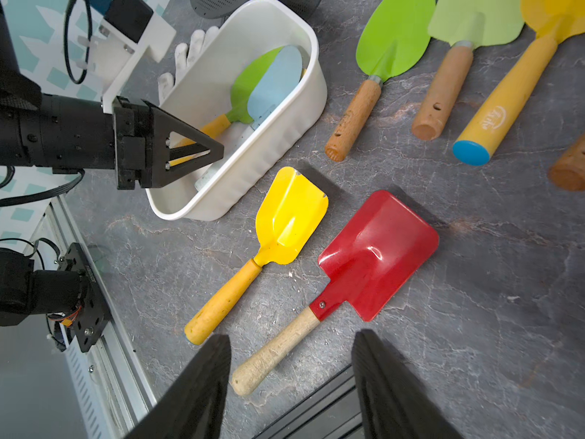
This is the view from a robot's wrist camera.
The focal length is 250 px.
Operator: Not the pixel distance, the real one: how far is the red square shovel seen at (x=374, y=254) from the yellow scoop shovel seen at (x=287, y=220)? A rough figure will do.
Robot: 9 cm
Operator: How far is point (x=511, y=240) away from point (x=491, y=239)? A rough figure will do.
Robot: 1 cm
Operator: What distance is the red square shovel seen at (x=374, y=254) from the camera at? A rough figure will do.
Robot: 22 cm
Operator: does the yellow scoop shovel seen at (x=287, y=220) sit further than 10 cm away from the lens
Robot: Yes
Operator: Estimate how far point (x=221, y=213) lies from point (x=232, y=303) in the physical scene. A rough figure will do.
Robot: 10 cm
